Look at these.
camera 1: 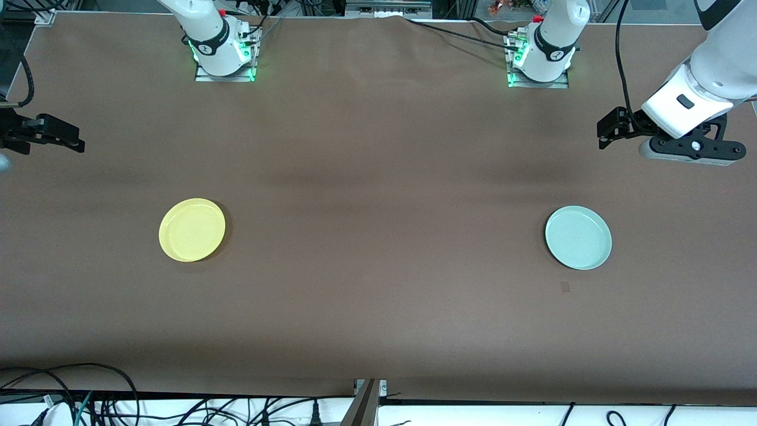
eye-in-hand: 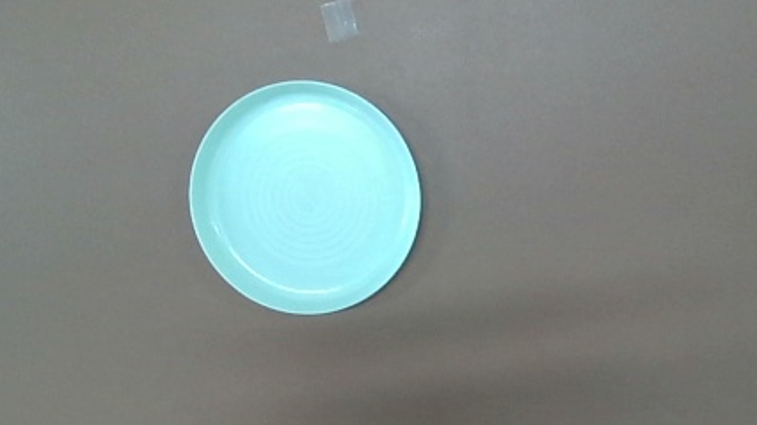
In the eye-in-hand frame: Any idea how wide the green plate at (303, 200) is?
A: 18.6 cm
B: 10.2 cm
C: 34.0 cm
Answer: A
